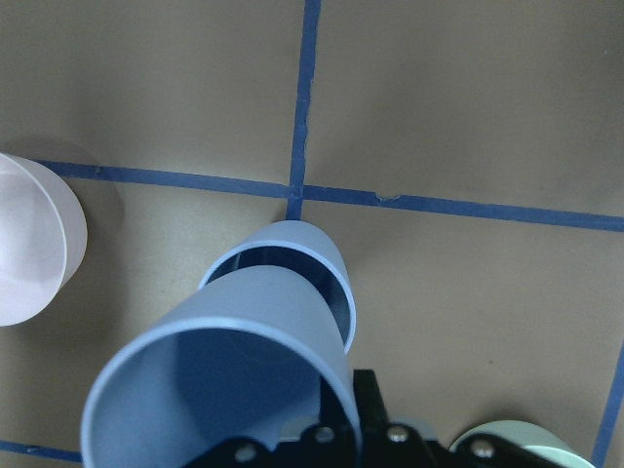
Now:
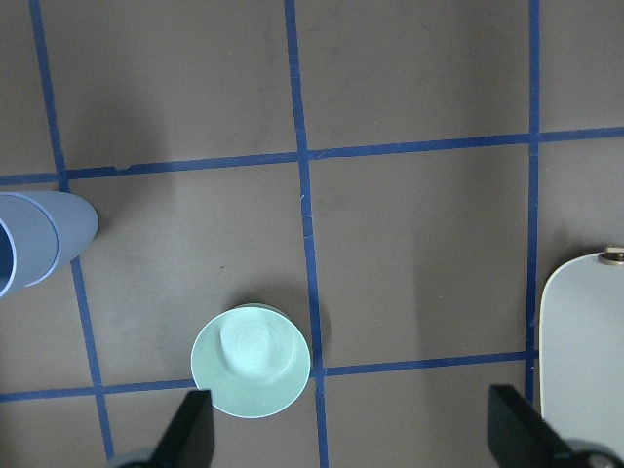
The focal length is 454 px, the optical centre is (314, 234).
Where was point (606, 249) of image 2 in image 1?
out of view
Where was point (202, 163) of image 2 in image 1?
[506, 212]
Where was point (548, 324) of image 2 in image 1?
out of view
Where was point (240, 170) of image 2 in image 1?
[560, 232]
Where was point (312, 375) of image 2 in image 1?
out of view
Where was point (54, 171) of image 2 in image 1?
[286, 183]
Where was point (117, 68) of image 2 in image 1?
[421, 50]
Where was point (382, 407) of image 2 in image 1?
out of view
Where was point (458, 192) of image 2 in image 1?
out of view
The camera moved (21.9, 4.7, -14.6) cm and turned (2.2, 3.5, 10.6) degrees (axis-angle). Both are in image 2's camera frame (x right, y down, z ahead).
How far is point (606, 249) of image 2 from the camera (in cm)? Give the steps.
Same point in image 1: out of view, so can't triangulate
Depth ≈ 45.6 cm
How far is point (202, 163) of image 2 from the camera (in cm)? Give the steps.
Same point in image 1: (506, 212)
Lens distortion: small
Without the rotation = (506, 212) rotated by (-2.2, -3.5, -10.6) degrees = (468, 198)
Shift in x = 468 − 202 = 266 px
Pixels from centre = 468 − 314 = 154 px
Depth = (focal length × move right − pixels from centre × move ahead) ÷ shift = (454 × 21.9 − 154 × (-14.6)) ÷ 266 = (9942.6 − (-2248.4)) ÷ 266 = 12191 ÷ 266 = 45.8 cm
